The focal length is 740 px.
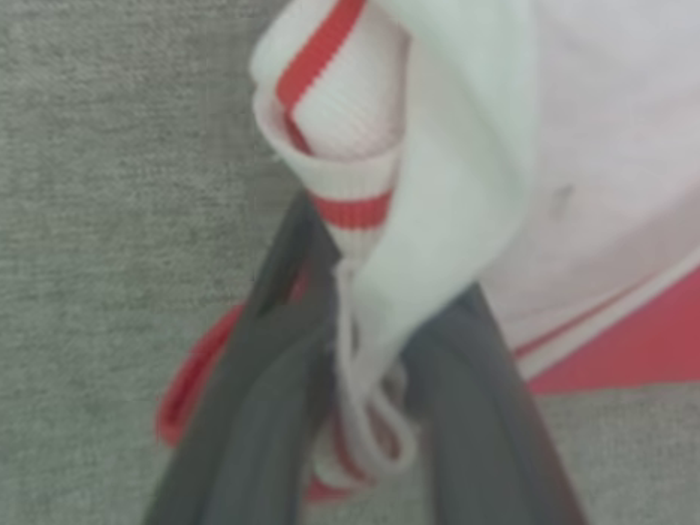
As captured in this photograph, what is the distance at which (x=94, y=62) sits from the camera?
126 millimetres

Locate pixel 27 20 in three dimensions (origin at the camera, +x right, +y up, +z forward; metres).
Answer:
(-0.055, 0.041, 0.124)

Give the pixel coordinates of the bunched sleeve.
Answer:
(667, 24)

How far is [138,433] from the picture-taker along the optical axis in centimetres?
13.7

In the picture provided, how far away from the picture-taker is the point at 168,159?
0.426ft

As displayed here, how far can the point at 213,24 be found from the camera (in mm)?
129

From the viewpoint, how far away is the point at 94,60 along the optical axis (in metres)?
0.13

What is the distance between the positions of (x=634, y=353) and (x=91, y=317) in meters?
0.11

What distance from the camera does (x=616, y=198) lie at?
0.11 metres

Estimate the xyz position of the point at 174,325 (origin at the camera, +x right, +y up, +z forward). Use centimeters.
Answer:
(-3.1, -1.1, 13.5)

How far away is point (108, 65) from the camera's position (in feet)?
0.41

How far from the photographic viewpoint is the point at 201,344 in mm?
135

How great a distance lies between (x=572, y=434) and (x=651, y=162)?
68 millimetres
